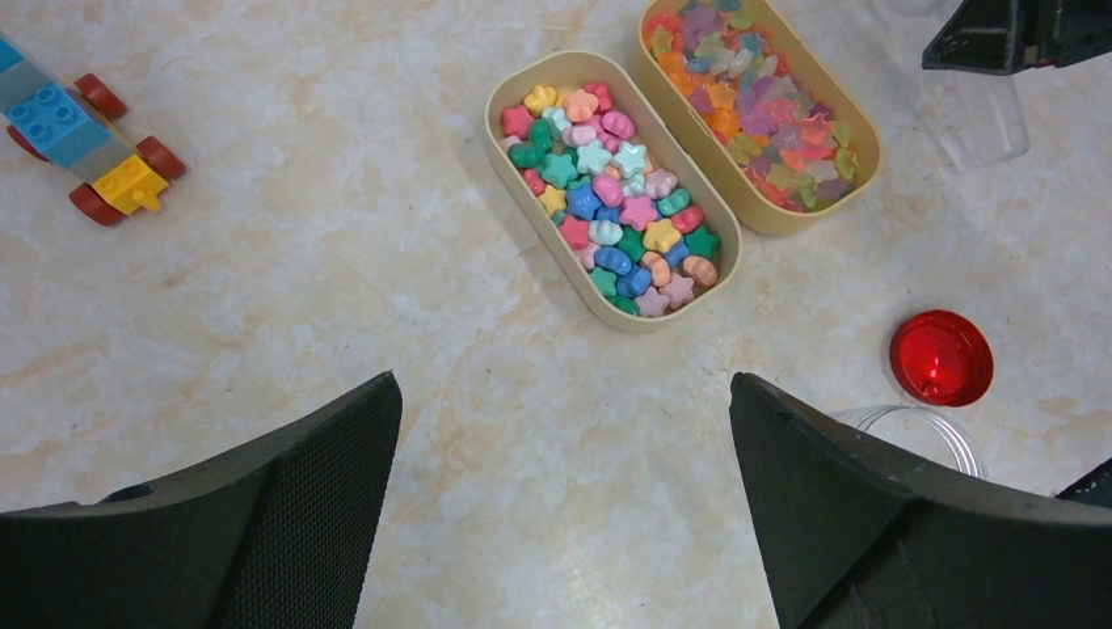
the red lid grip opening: 6.8 cm.
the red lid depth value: 37.9 cm.
